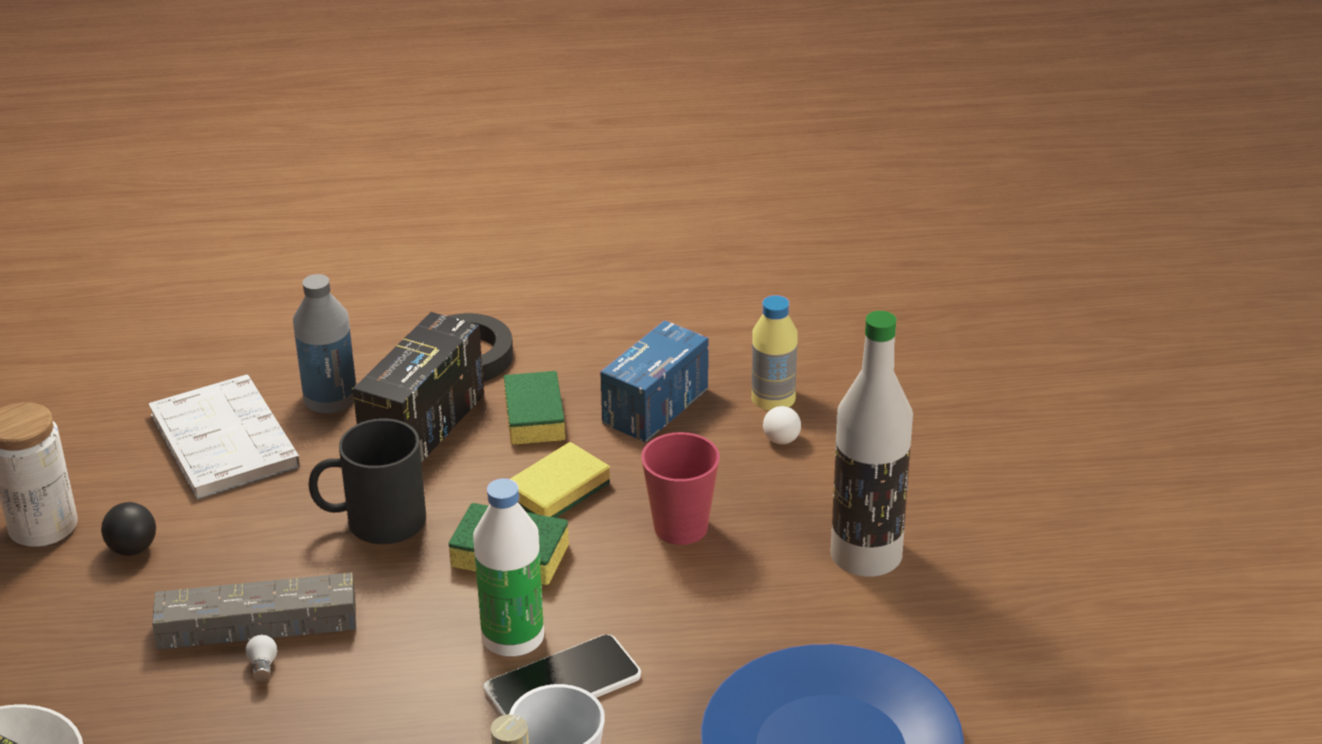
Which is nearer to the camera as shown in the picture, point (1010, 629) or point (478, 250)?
point (1010, 629)

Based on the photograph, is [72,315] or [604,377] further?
[72,315]

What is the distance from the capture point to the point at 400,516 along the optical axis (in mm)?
2239

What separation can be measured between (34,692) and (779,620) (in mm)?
746

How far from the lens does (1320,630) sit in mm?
2133

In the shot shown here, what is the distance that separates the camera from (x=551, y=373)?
2450 mm

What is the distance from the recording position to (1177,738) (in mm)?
2013

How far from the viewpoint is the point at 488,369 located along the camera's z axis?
97.87 inches

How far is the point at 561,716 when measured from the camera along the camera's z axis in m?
1.968

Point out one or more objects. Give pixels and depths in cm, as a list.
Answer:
- jar [34,477]: 219.7 cm

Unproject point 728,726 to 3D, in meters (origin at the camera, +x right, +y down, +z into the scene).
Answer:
(0.065, 0.339, 2.013)

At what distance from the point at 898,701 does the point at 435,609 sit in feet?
1.593

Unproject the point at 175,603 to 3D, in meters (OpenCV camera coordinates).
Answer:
(-0.491, 0.234, 2.127)

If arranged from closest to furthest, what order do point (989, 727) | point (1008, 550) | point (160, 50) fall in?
point (989, 727) < point (1008, 550) < point (160, 50)

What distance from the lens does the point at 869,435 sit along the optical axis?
209.7 centimetres

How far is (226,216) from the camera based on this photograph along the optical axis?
2.798 m

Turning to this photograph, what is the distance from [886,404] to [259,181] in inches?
44.69

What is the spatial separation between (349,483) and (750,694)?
0.491 metres
